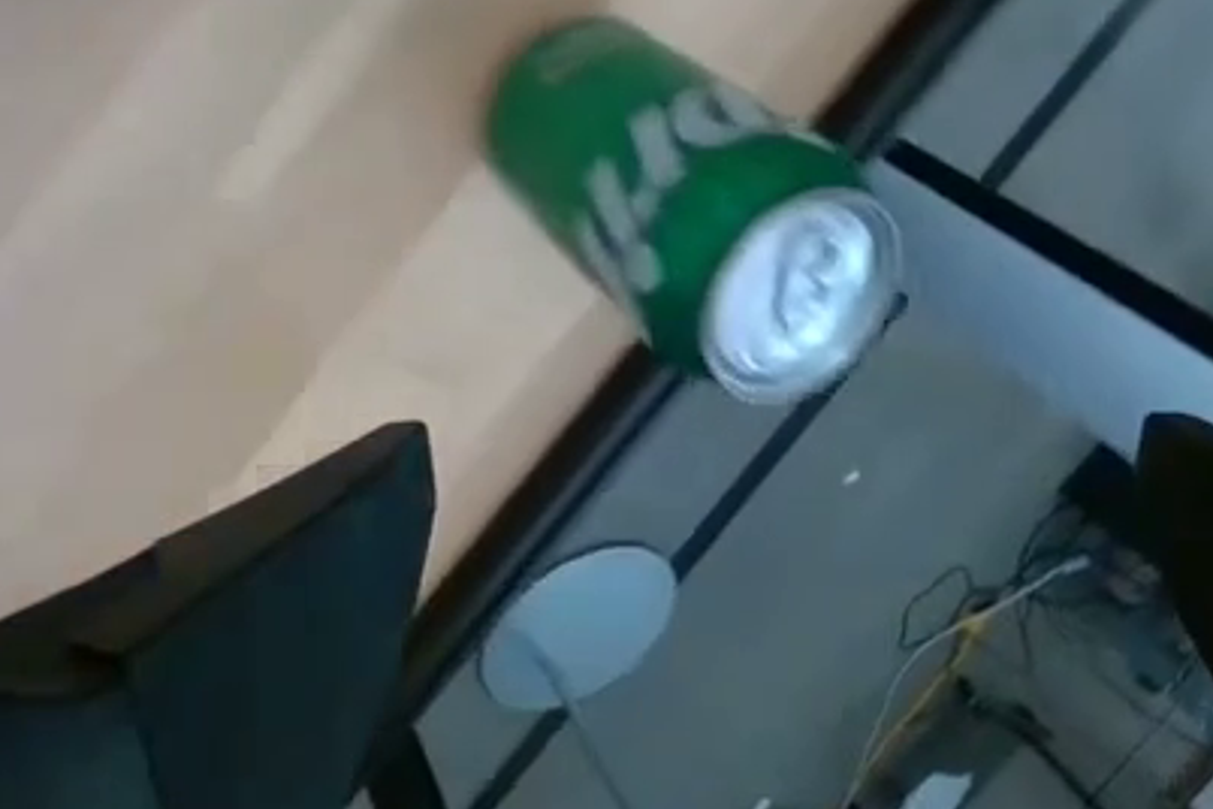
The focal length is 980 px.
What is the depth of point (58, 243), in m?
0.251
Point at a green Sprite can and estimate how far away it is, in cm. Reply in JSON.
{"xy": [707, 206], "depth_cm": 21.2}
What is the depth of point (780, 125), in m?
0.227
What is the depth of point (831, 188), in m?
0.215
